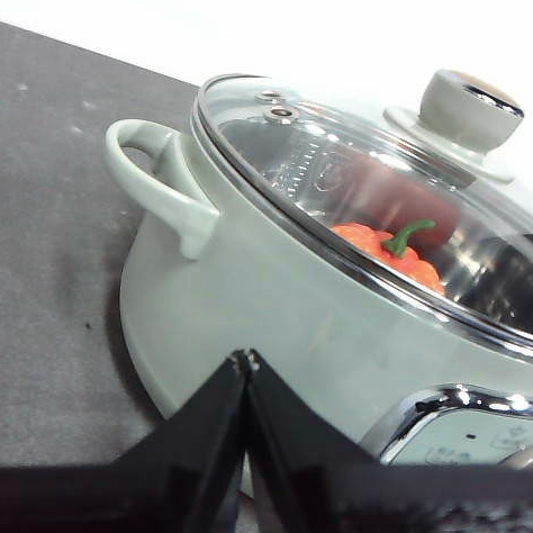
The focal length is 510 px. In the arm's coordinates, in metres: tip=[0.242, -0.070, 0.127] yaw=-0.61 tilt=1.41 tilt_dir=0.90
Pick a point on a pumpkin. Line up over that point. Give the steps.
Pumpkin: pixel (388, 246)
Where the gripper would land: below the image
Error right in the image ≈ 0.091 m
Error up in the image ≈ 0.149 m
Image right, in the arm's axes = (cos(yaw), sin(yaw)) = (cos(-0.61), sin(-0.61)) = (0.820, -0.573)
Image up, in the arm's axes = (-sin(yaw), cos(yaw)) = (0.573, 0.820)
Move = error right × image right + error up × image up = 0.091 × (0.820, -0.573) + 0.149 × (0.573, 0.820) = (0.160, 0.070) m
New position = tip + move = (0.242, -0.070) + (0.160, 0.070) = (0.402, 0.000) m
Length of the move = √(0.160² + 0.070²) = 0.175 m
Lined up before moving (within 0.02 m)? 0.175 ≥ 0.02, so no
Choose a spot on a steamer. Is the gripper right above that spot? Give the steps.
Steamer: pixel (247, 319)
Where the gripper would land: below the image
Error right in the image ≈ 0.011 m
Error up in the image ≈ 0.055 m
Image right, in the arm's axes = (cos(yaw), sin(yaw)) = (cos(-0.61), sin(-0.61)) = (0.820, -0.573)
Image up, in the arm's axes = (-sin(yaw), cos(yaw)) = (0.573, 0.820)
Move = error right × image right + error up × image up = 0.011 × (0.820, -0.573) + 0.055 × (0.573, 0.820) = (0.041, 0.039) m
New position = tip + move = (0.242, -0.070) + (0.041, 0.039) = (0.283, -0.031) m
Length of the move = √(0.041² + 0.039²) = 0.057 m
Lined up (within 0.02 m)? 0.057 ≥ 0.02, so no
